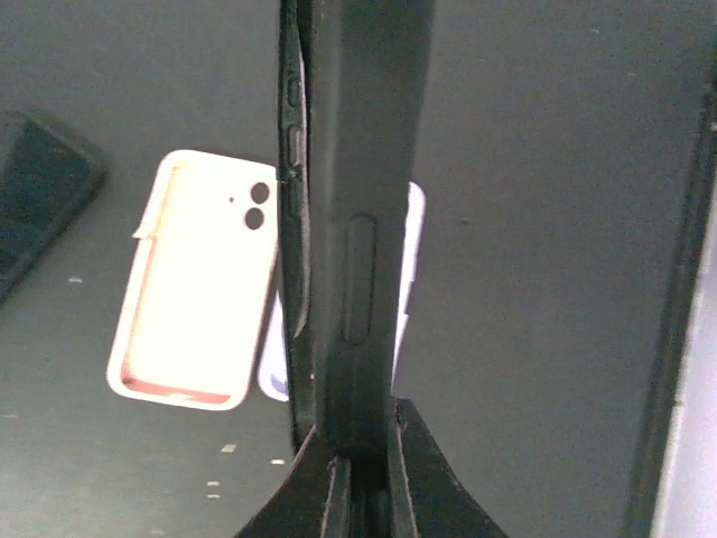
What distance separates the spot at (553, 367) from the camera, in centimeters? Just the number. 29.2
What distance separates the spot at (407, 354) from the camera, in centimeters? Just the number. 28.0
What distance separates the spot at (543, 326) from the camera, in centimeters? Just the number. 29.5
What distance separates the spot at (109, 80) from the camera, in centimeters? Just the number. 28.2
